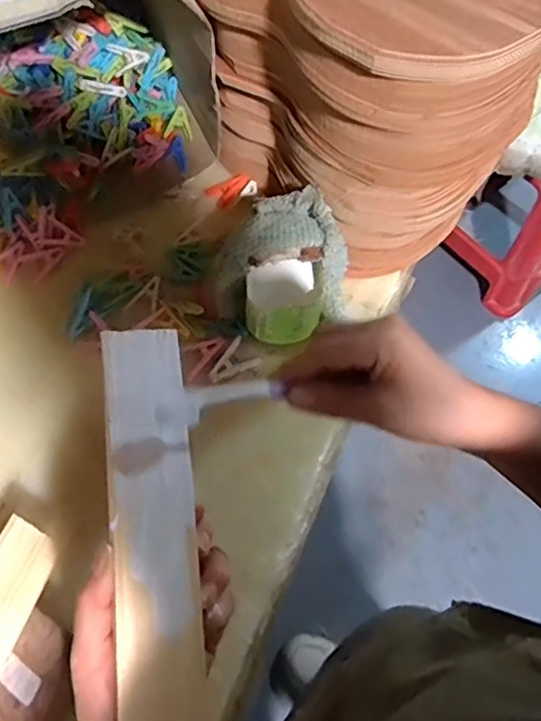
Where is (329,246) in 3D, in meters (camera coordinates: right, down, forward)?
(0.058, -0.115, 0.577)

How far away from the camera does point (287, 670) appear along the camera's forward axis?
125.0 centimetres

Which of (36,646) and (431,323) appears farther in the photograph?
(431,323)

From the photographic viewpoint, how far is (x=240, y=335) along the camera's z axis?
0.648 m

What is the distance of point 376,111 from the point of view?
1.443ft

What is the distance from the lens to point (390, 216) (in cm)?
58.8

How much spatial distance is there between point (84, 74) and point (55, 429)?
42.5cm

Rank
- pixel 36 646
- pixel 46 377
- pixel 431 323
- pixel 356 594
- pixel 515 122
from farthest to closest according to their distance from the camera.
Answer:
1. pixel 431 323
2. pixel 356 594
3. pixel 46 377
4. pixel 515 122
5. pixel 36 646

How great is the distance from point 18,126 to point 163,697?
618mm

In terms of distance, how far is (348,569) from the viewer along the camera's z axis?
133.5 cm

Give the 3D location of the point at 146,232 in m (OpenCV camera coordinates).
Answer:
(-0.152, -0.158, 0.694)

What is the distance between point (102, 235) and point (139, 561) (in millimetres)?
439

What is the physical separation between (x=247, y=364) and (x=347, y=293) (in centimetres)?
14.4

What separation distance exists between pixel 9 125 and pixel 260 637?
61.3 cm

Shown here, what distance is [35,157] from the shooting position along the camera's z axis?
671 mm

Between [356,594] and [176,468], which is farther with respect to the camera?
[356,594]

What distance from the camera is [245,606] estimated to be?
1.796 ft

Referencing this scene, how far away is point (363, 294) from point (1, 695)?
49.2 centimetres

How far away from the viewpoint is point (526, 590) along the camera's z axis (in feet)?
4.401

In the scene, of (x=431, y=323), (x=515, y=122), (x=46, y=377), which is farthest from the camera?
(x=431, y=323)

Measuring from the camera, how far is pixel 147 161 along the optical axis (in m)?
0.720

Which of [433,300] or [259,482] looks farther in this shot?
[433,300]

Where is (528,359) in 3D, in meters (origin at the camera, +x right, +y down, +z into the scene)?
(0.647, -0.014, 1.549)
